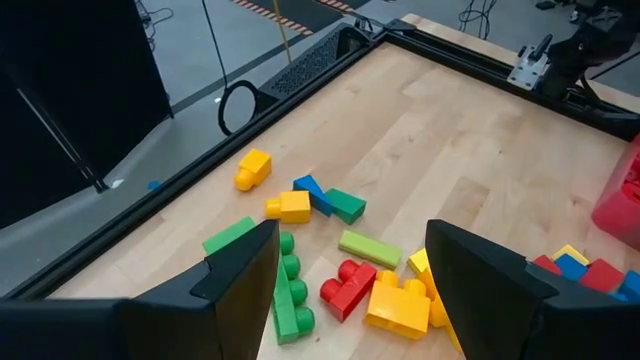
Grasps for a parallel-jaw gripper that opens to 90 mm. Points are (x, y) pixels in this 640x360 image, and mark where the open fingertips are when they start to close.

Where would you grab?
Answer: [[362, 333], [399, 272]]

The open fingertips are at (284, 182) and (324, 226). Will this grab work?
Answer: Yes

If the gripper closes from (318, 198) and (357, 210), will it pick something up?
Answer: No

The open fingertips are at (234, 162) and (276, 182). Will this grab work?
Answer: Yes

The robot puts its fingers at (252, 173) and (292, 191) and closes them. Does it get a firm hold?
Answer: No

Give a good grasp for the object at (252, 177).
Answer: [[236, 167], [267, 183]]

